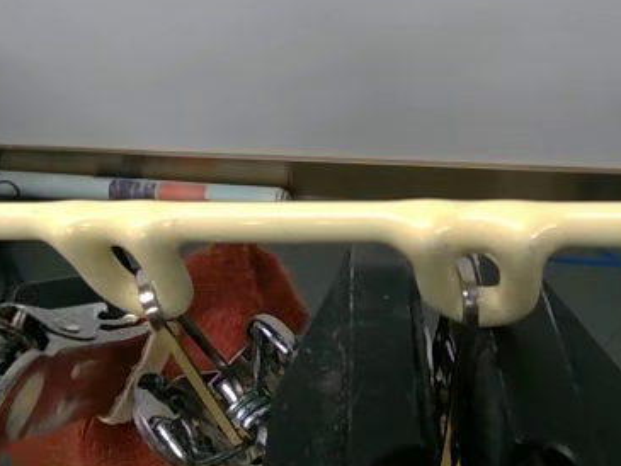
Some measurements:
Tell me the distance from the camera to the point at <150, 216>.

About 7.5 cm from the camera.

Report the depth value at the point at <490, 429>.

Somewhere near 6.7 cm.

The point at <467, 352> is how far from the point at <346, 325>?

It comes to 1.5 cm.

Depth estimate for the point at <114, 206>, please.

Estimated at 7.7 cm.

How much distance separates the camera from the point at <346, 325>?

I'd say 7.4 cm.

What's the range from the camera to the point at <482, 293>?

Estimated at 7.1 cm.

